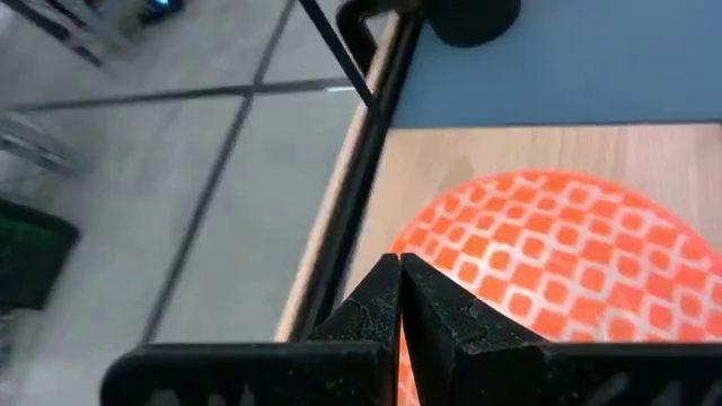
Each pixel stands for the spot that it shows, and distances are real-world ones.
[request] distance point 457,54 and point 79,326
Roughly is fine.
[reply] About 2.1 metres.
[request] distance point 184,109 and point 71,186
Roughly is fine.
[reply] About 1.0 metres.
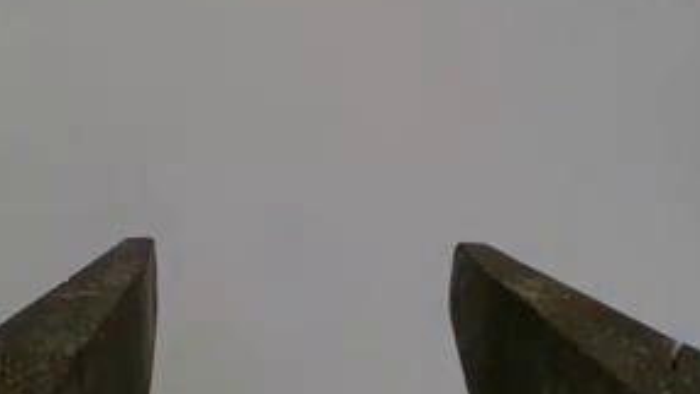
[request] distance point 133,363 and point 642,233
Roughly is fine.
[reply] About 0.2 metres.
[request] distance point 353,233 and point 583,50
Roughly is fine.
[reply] About 0.1 metres.
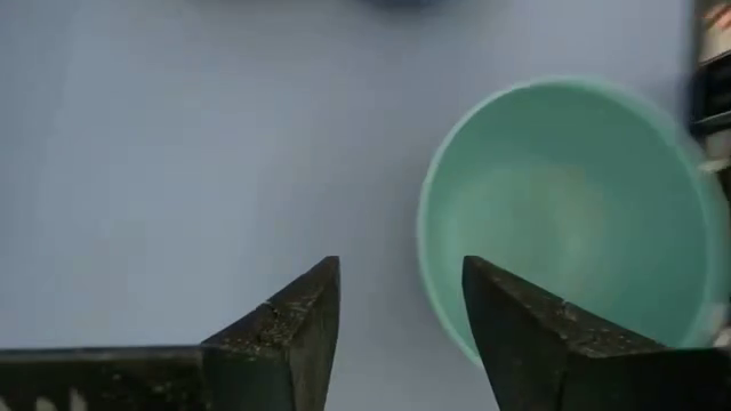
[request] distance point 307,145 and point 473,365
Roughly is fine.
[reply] About 0.2 metres.
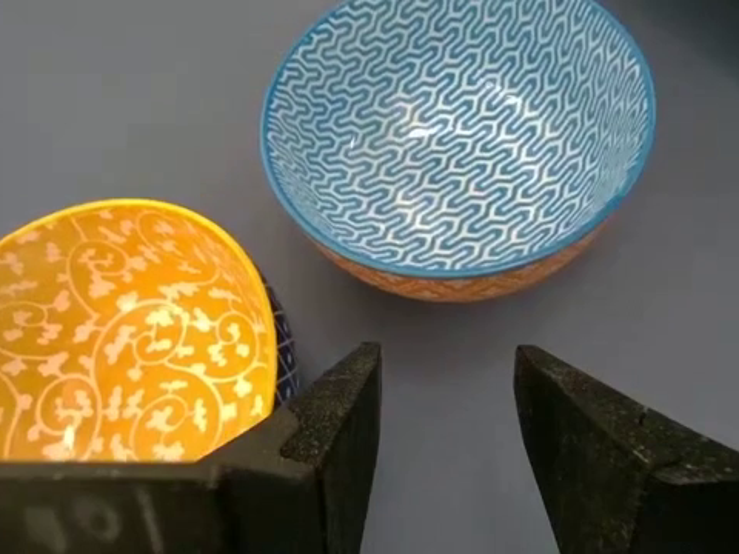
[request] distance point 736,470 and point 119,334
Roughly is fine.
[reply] About 0.2 metres.
